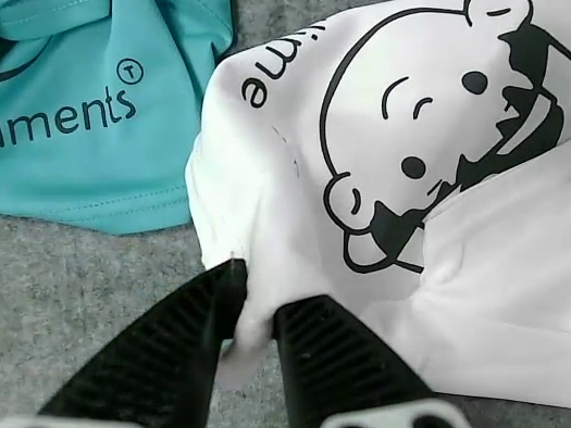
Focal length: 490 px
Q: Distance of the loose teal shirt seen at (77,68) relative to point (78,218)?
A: 7.1 centimeters.
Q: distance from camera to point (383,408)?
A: 8.3 centimeters.
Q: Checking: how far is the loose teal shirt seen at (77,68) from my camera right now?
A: 23.0 centimeters.
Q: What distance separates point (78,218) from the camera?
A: 23.1 centimeters.
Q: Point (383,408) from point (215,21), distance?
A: 19.4 centimeters.
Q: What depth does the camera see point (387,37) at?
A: 21.2 centimeters.
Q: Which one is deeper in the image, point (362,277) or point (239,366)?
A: Point (362,277).
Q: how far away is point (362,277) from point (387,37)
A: 10.6 centimeters.
